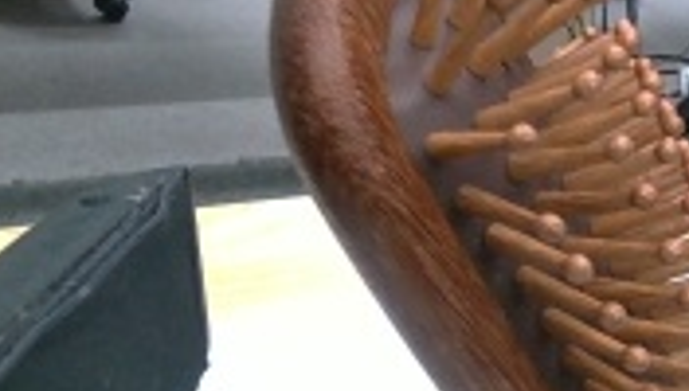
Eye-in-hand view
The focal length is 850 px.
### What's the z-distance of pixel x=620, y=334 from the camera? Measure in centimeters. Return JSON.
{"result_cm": 10.2}

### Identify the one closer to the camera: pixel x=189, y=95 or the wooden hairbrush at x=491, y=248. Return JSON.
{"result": "wooden hairbrush at x=491, y=248"}

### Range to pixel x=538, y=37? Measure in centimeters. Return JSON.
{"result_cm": 9.8}

